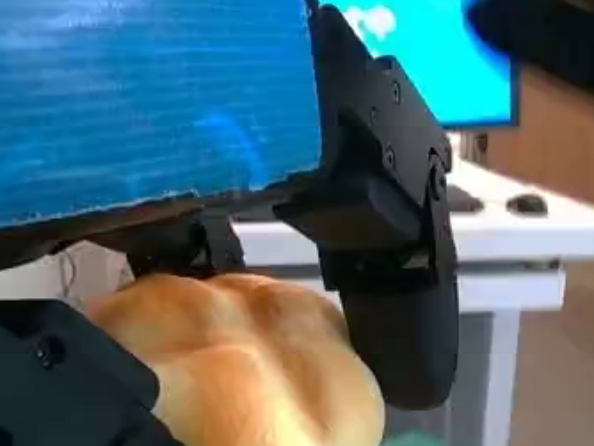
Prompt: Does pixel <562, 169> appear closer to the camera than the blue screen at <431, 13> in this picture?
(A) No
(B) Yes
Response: A

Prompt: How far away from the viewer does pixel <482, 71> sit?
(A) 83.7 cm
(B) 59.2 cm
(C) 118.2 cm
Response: C

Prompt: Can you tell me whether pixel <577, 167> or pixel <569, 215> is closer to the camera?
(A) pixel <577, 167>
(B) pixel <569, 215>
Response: B

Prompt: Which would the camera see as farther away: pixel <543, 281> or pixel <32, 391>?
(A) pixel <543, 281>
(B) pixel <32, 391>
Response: A

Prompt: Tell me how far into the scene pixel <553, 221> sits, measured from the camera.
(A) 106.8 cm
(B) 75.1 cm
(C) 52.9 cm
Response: A

